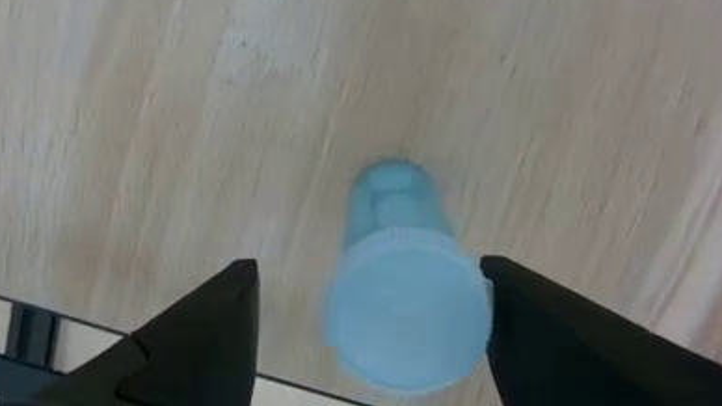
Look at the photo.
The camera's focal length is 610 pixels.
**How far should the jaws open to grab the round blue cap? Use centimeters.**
2.5 centimetres

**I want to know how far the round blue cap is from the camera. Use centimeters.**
9.1 centimetres

